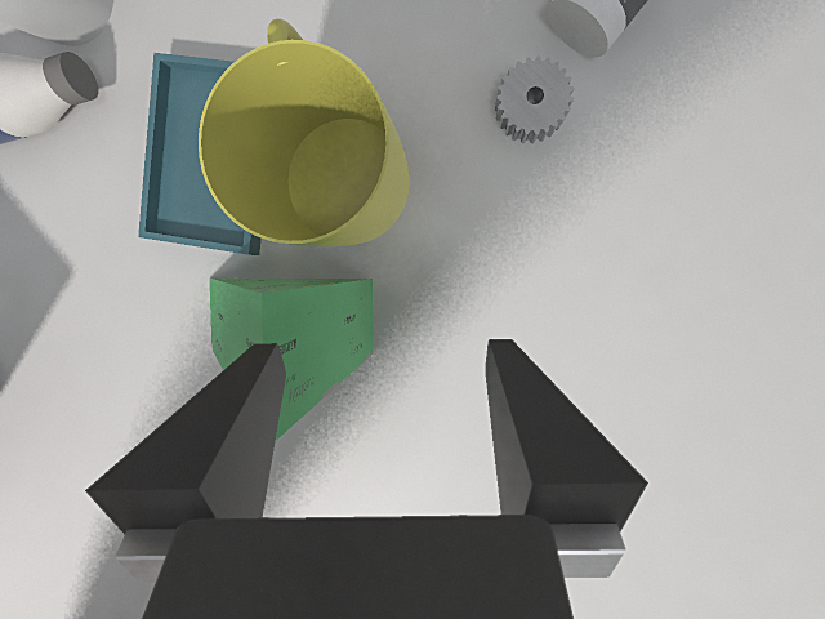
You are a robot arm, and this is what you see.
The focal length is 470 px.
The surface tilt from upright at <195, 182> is 90 deg.
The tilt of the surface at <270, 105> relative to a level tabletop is 88 deg.
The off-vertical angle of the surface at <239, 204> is 0 deg.
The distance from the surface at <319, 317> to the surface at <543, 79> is 19.9 centimeters.
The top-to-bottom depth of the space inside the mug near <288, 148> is 9.9 centimeters.
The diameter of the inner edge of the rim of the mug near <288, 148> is 9.0 centimeters.
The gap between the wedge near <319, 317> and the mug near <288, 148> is 1.9 centimeters.
